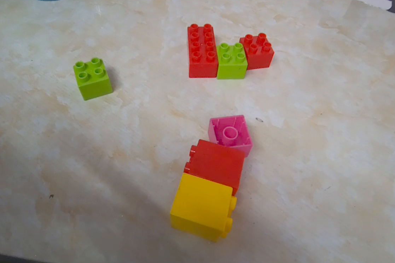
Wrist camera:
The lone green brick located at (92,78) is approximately 1.2 inches in width.
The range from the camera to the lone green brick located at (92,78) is 9.6 inches.
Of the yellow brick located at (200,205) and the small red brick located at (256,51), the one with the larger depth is the small red brick.
